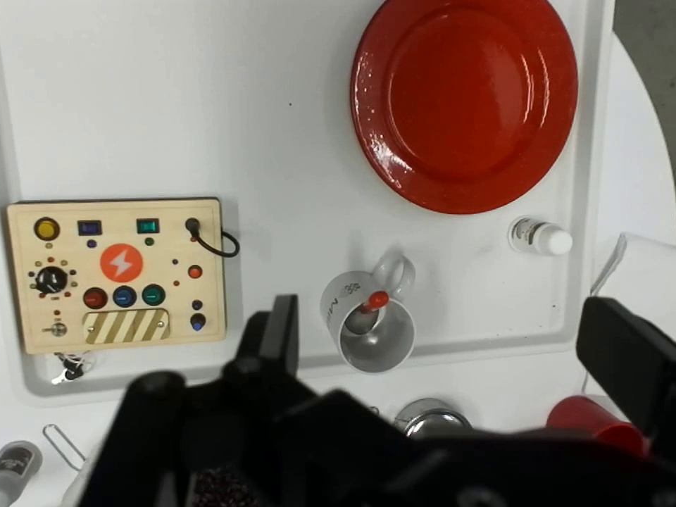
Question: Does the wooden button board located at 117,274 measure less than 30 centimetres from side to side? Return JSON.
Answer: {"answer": true}

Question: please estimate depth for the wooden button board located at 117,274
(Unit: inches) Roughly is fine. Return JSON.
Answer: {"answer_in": 20}

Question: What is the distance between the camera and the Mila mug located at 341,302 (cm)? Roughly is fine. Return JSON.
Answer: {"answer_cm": 52}

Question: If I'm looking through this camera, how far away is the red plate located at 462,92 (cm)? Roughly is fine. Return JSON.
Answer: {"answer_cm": 56}

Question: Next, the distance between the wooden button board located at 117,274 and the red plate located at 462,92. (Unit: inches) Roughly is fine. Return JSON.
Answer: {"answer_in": 16}

